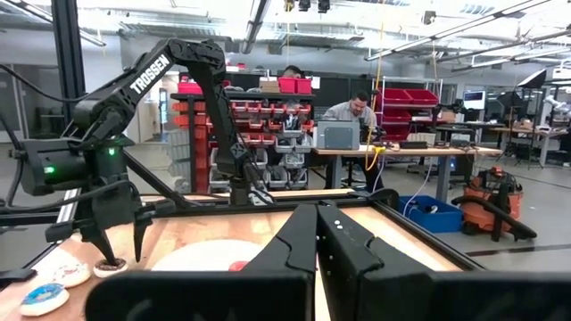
The surface at <461, 128> appears at a camera distance of 3425 millimetres.
The distance between the lens and the tiny brown donut at <110, 266> is 459 millimetres.
The depth of the surface at <232, 183> is 733 millimetres.
Depth comparison of the surface at <118, 236> and the surface at <426, 52>: the farther is the surface at <426, 52>.
In this photo, of the surface at <234, 183> and the surface at <261, 254>, the more distant one is the surface at <234, 183>.
The distance separating the surface at <261, 254> and the tiny brown donut at <110, 266> is roughly 503 millimetres.
